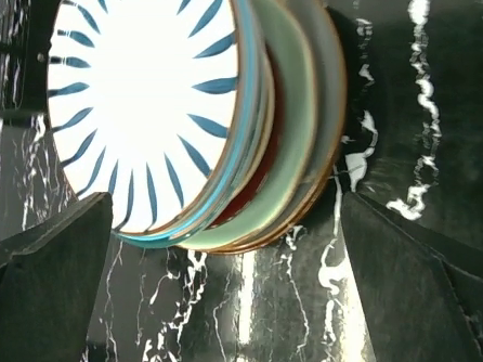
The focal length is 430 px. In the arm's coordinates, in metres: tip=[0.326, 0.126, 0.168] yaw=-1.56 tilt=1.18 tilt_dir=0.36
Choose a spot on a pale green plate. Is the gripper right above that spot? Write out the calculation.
Pale green plate: at (292, 54)
Spot straight below the gripper: (387, 209)
Error right in the image: about -0.033 m
Error up in the image: about 0.095 m
Image right, in the arm's axes = (cos(yaw), sin(yaw)) = (cos(-1.56), sin(-1.56)) = (0.011, -1.000)
Image up, in the arm's axes = (-sin(yaw), cos(yaw)) = (1.000, 0.011)
Move = error right * image right + error up * image up = -0.033 * (0.011, -1.000) + 0.095 * (1.000, 0.011) = (0.095, 0.034) m
Target = tip + move = (0.326, 0.126) + (0.095, 0.034) = (0.421, 0.160) m
Distance to move = sqrt(0.095^2 + 0.034^2) = 0.101 m
Lined up (within 0.02 m)? 0.101 >= 0.02, so no
